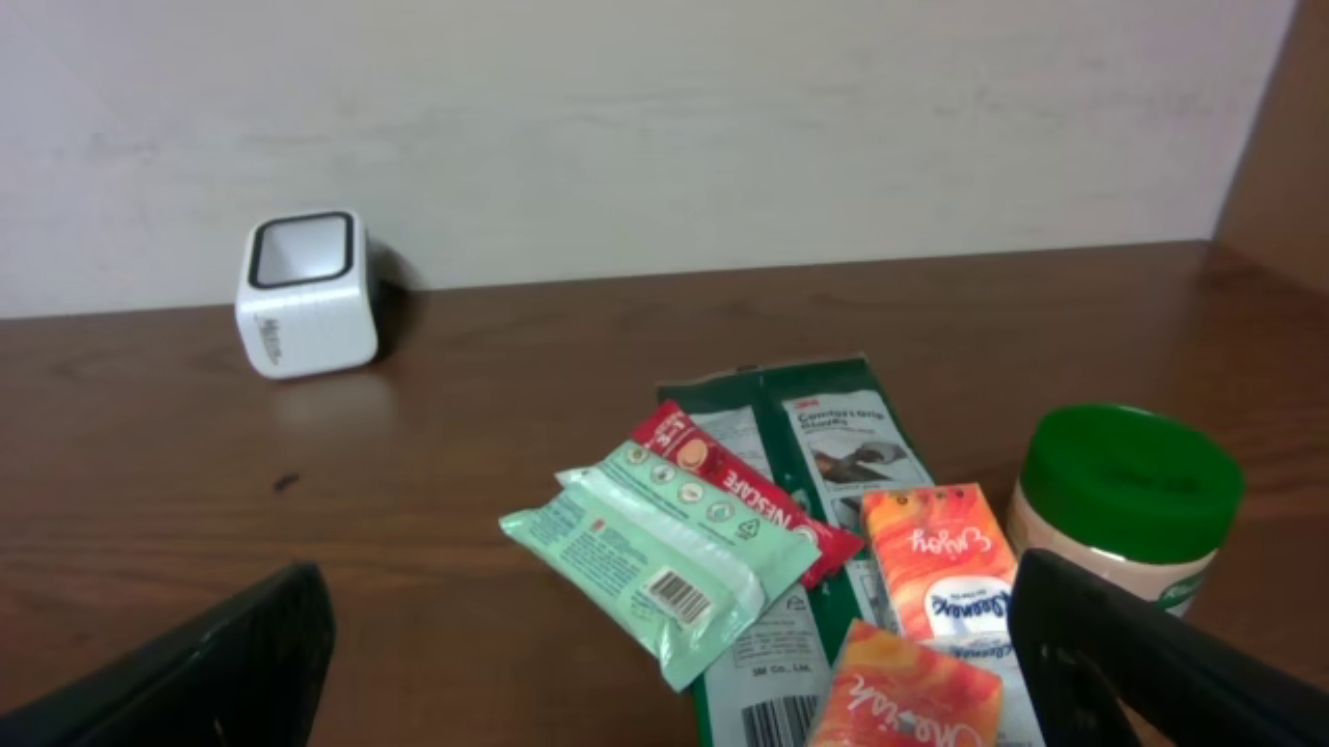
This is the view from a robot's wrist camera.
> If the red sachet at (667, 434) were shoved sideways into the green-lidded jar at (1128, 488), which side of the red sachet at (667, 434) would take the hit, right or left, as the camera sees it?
right
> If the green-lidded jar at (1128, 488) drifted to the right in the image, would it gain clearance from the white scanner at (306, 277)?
yes
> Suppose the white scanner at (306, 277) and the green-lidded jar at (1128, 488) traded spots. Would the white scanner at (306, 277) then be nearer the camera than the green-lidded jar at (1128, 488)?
yes
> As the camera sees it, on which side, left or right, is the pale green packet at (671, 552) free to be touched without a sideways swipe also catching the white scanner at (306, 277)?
right
